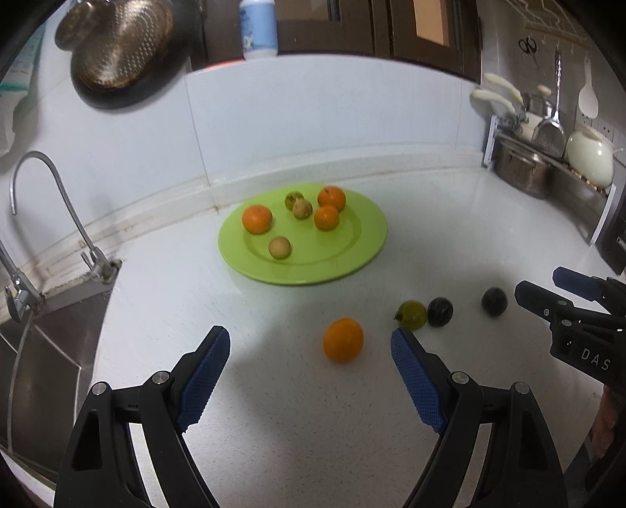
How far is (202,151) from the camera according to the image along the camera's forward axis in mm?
335

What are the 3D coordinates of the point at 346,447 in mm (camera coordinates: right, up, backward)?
(25, -128, -133)

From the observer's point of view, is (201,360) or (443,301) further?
(443,301)

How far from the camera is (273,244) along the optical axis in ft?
0.867

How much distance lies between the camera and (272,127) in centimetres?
35.0

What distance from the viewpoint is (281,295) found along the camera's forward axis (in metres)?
0.243

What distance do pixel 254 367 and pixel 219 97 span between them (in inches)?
14.66

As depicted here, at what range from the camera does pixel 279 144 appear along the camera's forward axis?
0.375 m

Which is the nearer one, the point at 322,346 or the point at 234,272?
the point at 322,346

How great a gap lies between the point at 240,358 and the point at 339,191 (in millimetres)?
252

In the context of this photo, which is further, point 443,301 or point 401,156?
point 401,156

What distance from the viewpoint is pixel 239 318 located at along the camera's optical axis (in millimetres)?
224

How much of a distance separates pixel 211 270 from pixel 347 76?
1.264ft

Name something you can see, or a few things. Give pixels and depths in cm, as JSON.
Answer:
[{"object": "lime-green plate", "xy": [352, 250], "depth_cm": 26.8}, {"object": "white worktop", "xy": [274, 391], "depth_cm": 17.0}, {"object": "loose orange", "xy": [342, 339], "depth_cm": 17.2}]

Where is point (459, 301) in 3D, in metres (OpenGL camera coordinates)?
(0.158, -0.039, -0.217)

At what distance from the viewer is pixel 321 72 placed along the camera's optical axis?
12.00 inches

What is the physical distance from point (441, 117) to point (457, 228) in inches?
12.49

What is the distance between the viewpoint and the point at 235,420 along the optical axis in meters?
0.151
